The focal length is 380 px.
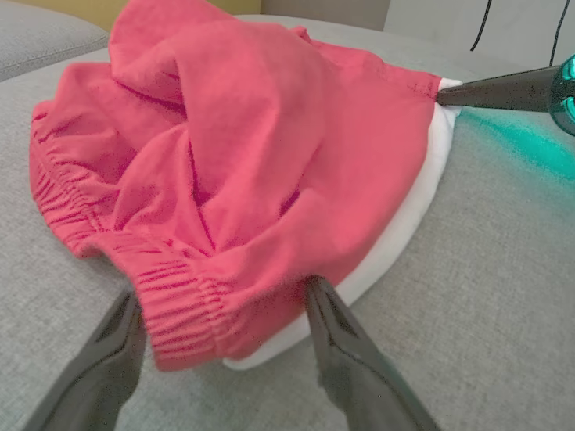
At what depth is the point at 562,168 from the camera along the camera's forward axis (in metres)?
0.266

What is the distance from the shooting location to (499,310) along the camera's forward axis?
15.7cm

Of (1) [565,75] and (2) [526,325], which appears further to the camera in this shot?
(1) [565,75]

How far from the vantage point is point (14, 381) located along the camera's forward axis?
3.77 inches

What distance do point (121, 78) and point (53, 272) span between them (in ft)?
0.337

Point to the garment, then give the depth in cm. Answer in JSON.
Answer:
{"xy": [234, 154], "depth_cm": 14.4}

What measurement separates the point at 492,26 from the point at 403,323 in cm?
98.2

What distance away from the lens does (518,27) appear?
2.975ft

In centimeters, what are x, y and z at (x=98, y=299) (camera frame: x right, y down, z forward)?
(-6.5, 2.9, 12.2)

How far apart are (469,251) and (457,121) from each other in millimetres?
138

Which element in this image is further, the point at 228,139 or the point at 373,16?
the point at 373,16

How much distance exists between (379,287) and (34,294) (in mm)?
127

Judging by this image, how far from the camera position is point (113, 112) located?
176mm

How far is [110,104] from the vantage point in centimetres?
17.8

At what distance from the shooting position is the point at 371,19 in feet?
3.024

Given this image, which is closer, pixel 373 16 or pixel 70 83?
pixel 70 83

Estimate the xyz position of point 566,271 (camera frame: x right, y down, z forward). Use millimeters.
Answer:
(124, 26, 187)

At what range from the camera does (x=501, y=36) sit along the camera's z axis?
0.928 metres
